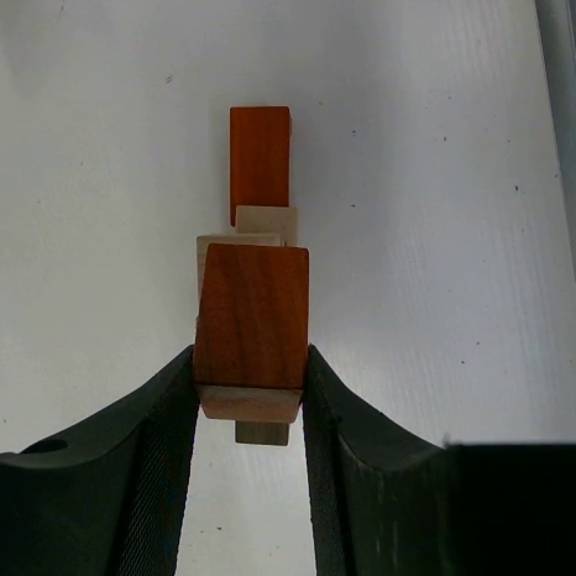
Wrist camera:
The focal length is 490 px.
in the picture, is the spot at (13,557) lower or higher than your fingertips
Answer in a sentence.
In the picture, the spot at (13,557) appears lower than the fingertips.

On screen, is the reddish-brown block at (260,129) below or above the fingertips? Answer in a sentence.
In the photo, the reddish-brown block at (260,129) is above the fingertips.

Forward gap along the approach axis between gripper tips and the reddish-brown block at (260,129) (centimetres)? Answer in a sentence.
For the fingertips to be even with the reddish-brown block at (260,129), the arm must advance 13.8cm.

